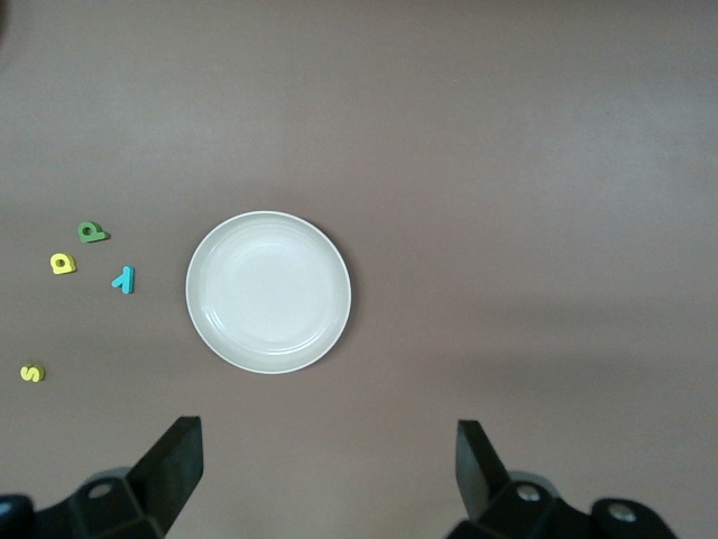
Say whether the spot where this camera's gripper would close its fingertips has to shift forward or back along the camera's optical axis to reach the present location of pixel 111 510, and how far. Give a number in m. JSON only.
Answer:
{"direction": "back", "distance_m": 0.065}

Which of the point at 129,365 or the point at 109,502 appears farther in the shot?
the point at 129,365

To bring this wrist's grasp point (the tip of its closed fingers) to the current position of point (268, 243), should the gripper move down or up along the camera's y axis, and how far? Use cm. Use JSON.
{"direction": "up", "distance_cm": 9.4}

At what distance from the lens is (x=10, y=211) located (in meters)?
0.538

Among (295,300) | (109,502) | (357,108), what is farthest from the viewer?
(295,300)

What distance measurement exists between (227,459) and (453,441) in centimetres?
30.4

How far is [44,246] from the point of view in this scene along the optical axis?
0.544m

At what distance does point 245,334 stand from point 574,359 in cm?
41.5

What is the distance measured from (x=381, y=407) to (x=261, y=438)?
0.166 m

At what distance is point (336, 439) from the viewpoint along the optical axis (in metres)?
0.571

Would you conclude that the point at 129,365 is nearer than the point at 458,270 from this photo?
No

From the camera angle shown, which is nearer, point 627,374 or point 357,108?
point 357,108

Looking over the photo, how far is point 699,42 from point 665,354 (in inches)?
14.30

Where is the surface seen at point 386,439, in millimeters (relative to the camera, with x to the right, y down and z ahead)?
(32, 221, 568)

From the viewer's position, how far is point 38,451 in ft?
1.943

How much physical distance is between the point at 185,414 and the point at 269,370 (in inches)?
5.62

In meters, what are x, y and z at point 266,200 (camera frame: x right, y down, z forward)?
(-0.115, -0.086, 0.525)

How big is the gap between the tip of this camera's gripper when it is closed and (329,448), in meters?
0.447

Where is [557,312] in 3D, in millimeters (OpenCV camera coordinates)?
(241, 51, 533)

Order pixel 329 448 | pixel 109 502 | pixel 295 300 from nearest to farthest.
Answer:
pixel 109 502
pixel 295 300
pixel 329 448

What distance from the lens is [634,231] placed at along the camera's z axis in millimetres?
515

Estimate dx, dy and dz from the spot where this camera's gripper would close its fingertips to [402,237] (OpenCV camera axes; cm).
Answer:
(5.9, -10.1, 36.2)

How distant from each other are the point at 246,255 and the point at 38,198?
0.270 metres

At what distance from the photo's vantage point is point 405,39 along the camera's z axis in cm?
49.1

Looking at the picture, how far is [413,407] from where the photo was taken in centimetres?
56.0

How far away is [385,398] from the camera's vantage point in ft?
1.834

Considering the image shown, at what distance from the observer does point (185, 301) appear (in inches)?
21.60
